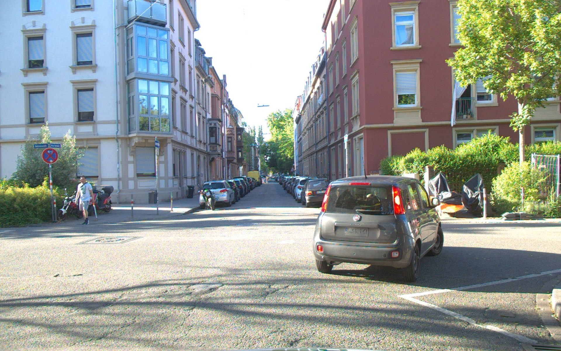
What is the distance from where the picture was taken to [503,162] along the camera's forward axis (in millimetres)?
21310

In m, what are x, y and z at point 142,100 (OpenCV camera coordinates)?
(-9.00, -4.32, 29.66)

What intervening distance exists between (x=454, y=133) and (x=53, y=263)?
2206 cm

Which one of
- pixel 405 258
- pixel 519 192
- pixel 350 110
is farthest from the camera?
pixel 350 110

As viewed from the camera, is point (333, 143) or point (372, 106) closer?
point (372, 106)

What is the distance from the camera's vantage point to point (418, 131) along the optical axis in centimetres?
2616

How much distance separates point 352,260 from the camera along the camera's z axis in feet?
23.0

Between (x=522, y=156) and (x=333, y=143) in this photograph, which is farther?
(x=333, y=143)

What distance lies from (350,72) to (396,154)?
747 cm

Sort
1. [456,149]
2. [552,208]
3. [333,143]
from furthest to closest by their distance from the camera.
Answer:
[333,143]
[456,149]
[552,208]

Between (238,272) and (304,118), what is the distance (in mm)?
69090

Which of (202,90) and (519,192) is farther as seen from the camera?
(202,90)

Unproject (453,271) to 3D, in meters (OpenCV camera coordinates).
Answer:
(2.74, 1.54, 7.66)

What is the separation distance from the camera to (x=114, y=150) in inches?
1127

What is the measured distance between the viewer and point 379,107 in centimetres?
2642

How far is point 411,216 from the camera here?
22.6 feet

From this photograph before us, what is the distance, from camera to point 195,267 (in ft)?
26.7

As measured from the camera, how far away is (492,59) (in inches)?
646

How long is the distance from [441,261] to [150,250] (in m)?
5.89

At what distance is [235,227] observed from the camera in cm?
1407

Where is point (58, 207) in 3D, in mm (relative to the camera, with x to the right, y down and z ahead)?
(-9308, 1358, 19371)

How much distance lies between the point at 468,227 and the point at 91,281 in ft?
32.3

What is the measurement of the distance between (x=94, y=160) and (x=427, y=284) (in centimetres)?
2611
